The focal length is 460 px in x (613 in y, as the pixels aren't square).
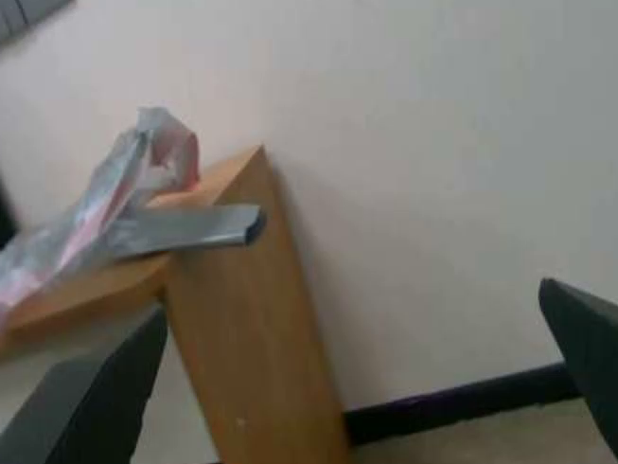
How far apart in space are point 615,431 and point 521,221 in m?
0.612

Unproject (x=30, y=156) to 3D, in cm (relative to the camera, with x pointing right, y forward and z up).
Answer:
(-46.2, 77.4, 9.3)

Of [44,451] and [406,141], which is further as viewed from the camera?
[406,141]

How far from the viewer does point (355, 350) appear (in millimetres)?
769

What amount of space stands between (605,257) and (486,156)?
207mm

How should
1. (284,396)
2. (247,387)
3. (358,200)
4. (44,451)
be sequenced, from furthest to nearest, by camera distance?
(358,200) → (284,396) → (247,387) → (44,451)

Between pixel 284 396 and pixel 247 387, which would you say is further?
pixel 284 396

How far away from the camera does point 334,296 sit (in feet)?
2.446

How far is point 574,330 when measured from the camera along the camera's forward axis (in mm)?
107

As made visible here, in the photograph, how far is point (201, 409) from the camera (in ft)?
1.424

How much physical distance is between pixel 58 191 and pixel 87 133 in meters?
0.104

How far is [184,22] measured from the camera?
26.19 inches

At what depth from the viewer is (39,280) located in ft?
1.232

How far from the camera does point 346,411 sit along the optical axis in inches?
31.85

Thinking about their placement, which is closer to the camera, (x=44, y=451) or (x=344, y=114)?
(x=44, y=451)

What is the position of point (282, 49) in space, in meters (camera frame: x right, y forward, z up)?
(-0.036, 0.650, 0.190)

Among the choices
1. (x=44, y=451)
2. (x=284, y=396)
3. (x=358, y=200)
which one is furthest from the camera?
(x=358, y=200)

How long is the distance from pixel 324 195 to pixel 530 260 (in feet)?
1.030

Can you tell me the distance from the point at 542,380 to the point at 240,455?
51.1cm

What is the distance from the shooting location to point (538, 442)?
0.678 m

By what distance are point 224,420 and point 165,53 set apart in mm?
428

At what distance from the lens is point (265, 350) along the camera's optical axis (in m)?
0.559

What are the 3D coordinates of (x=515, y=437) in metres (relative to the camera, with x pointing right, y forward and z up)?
(0.325, 0.703, -0.244)
